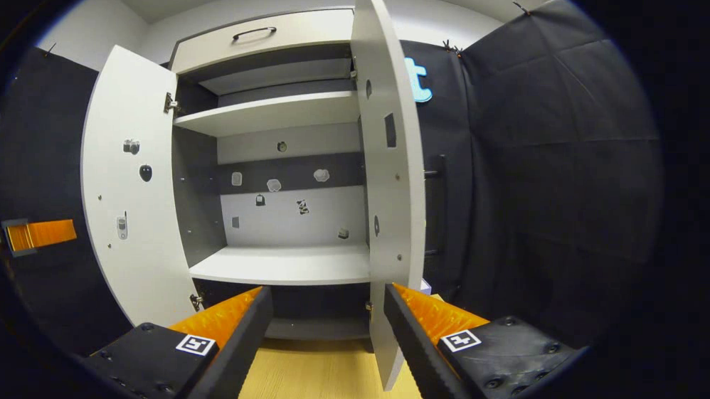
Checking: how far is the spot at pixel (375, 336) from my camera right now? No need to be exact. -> 41 centimeters.
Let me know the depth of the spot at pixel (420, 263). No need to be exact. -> 21 centimeters.
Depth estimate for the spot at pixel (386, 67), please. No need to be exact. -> 21 centimeters.
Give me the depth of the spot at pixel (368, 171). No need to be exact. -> 42 centimeters.
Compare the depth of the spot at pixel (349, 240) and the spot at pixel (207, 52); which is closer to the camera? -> The spot at pixel (207, 52).
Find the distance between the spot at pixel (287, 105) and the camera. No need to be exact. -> 48 centimeters.
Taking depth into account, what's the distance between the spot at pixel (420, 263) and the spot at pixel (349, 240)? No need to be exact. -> 55 centimeters.
